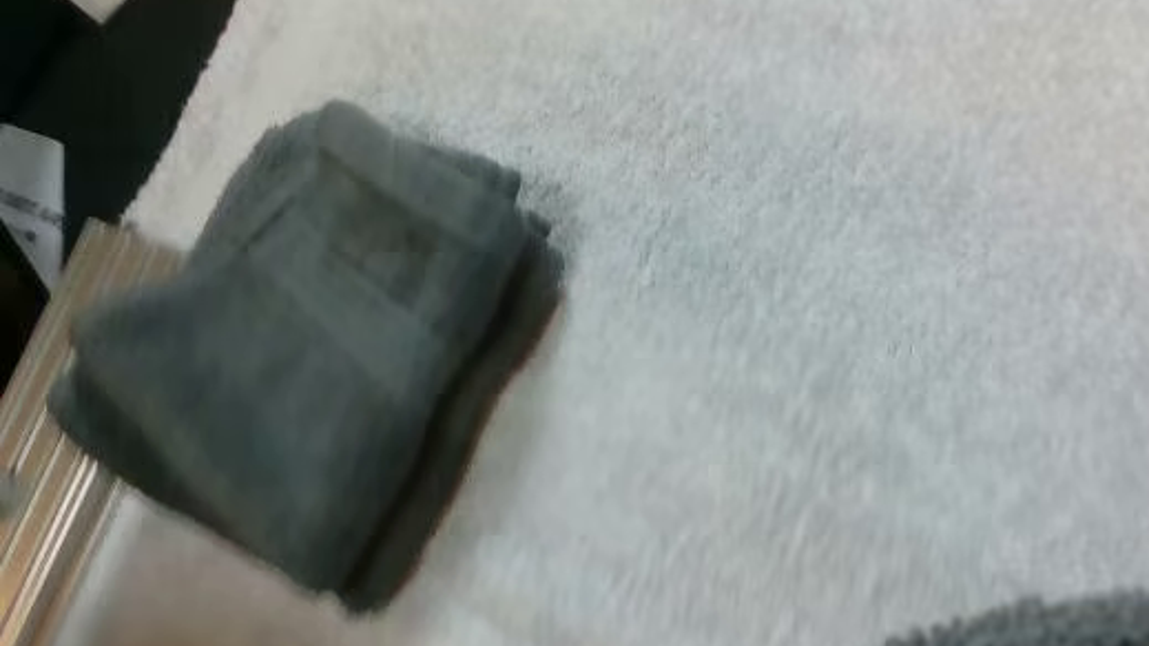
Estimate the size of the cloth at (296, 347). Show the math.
Real size: about 14.3 cm
Edge pixels: (203, 523), (406, 142)
Size in the image = sqrt((406 - 203)^2 + (523 - 142)^2) = 432 px
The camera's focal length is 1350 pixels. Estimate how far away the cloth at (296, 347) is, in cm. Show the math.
Distance from the camera = focal length * real size / size in the image = 1350 * 14.3 / 432 = 44.7 cm
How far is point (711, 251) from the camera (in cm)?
44.9
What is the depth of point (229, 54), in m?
0.59
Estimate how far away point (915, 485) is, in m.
0.39
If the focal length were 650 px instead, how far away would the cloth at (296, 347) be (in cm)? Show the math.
Distance from the camera = focal length * real size / size in the image = 650 * 14.3 / 432 = 21.5 cm
